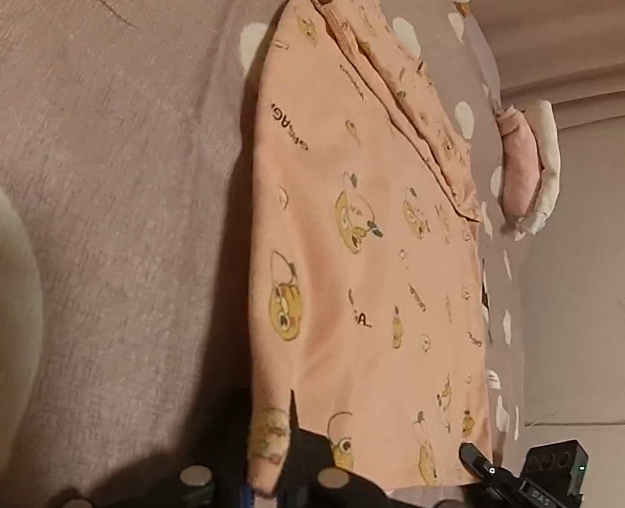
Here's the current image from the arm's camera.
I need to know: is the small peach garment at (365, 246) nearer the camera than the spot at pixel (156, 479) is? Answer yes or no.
No.
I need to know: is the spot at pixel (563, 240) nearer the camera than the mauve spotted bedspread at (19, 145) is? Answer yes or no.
No.
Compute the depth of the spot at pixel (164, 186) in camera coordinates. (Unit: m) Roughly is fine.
The camera is 0.10 m from the spot at pixel (164, 186).
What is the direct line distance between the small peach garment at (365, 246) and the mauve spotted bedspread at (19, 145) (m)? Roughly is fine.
That's roughly 0.16 m.
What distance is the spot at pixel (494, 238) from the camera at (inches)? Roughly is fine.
25 in from the camera.
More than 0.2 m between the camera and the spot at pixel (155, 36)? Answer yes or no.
No.
